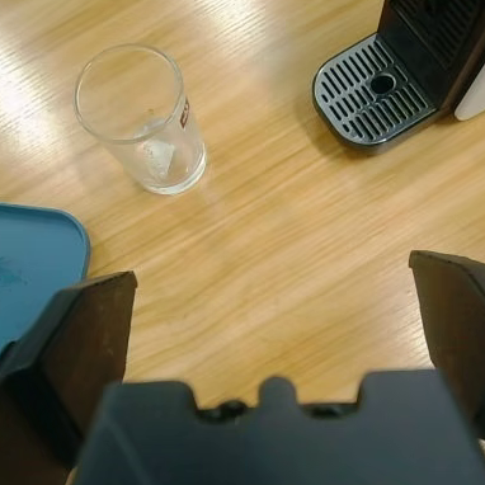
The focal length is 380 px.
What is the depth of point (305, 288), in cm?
29.9
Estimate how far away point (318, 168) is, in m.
0.315
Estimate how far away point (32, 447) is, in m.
0.075
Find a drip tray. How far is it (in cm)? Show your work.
Pixel: (371, 100)
Edges: (338, 56), (398, 137)
Apparent span = sqrt((398 - 338)^2 + (137 - 56)^2) = 101 px
Physical span ≈ 8.2 cm
Depth = focal length * physical span / apparent span = 380 * 8.2 / 101 = 30.9 cm
